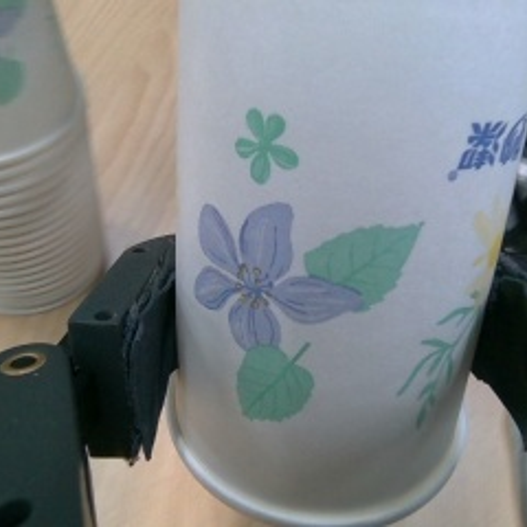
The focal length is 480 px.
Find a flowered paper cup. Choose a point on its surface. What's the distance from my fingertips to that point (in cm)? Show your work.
Where the fingertips would meet: at (312, 295), depth ≈ 11.4 cm
Flowered paper cup: at (334, 251), depth ≈ 6.6 cm
Ahead = object depth − fingertip depth = 6.6 − 11.4 = -4.8 cm
Right of the fingertips ≈ -0.1 cm
Down from the fingertips ≈ -0.9 cm
Distance = √(ahead² + right² + down²) = √((-4.8)² + (-0.1)² + (-0.9)²) = 4.9 cm
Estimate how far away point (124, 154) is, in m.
0.288
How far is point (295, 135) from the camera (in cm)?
6.0
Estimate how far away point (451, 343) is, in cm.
7.6
